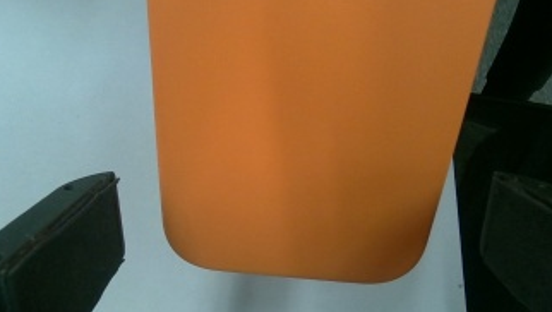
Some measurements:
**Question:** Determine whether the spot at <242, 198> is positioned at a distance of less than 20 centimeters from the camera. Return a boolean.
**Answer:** true

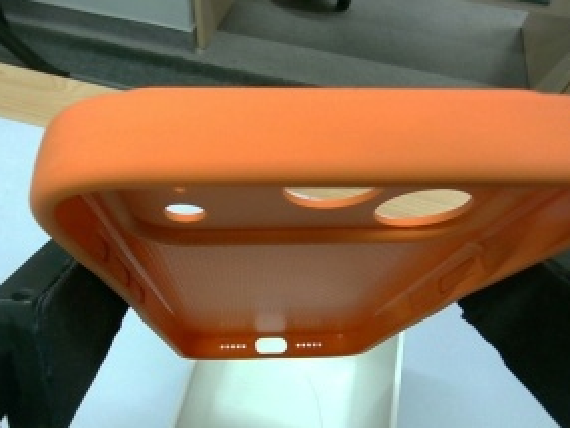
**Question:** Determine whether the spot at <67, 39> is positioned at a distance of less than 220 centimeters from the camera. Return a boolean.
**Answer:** true

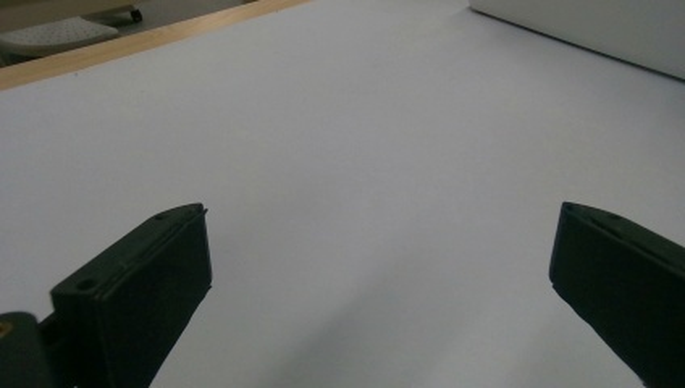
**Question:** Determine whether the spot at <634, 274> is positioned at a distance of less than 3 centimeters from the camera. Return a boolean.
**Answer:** false

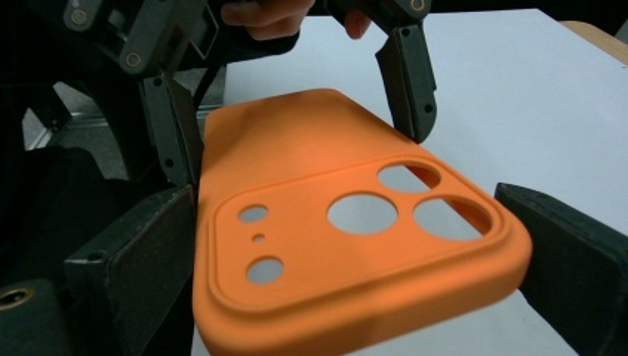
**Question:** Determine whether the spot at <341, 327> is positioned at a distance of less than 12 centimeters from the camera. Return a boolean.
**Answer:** true

